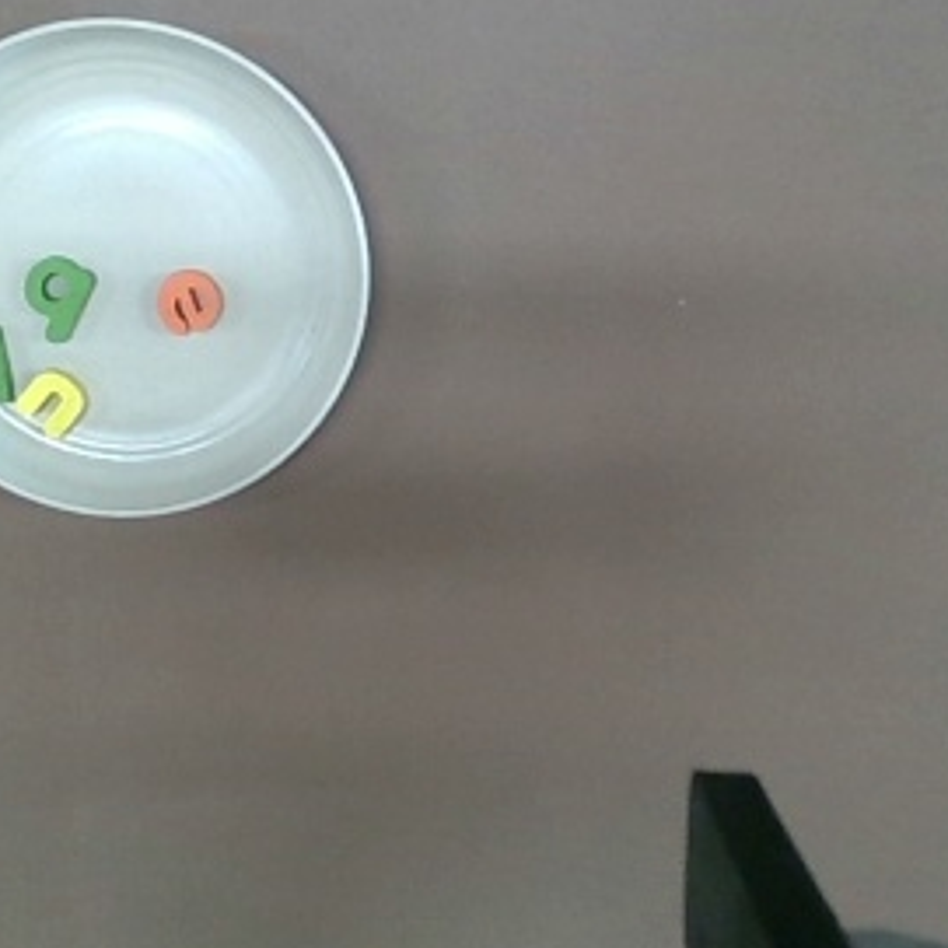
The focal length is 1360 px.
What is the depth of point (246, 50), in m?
0.537
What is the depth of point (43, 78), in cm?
53.0
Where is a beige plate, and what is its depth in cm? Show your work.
Pixel: (106, 124)
Endpoints: (117, 19), (117, 515)
Size in pixels = 515 - 19 = 496 px
Real size ≈ 19.8 cm
Distance = focal length · real size / size in pixels = 1360 · 19.8 / 496 = 54.3 cm
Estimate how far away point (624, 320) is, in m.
0.555
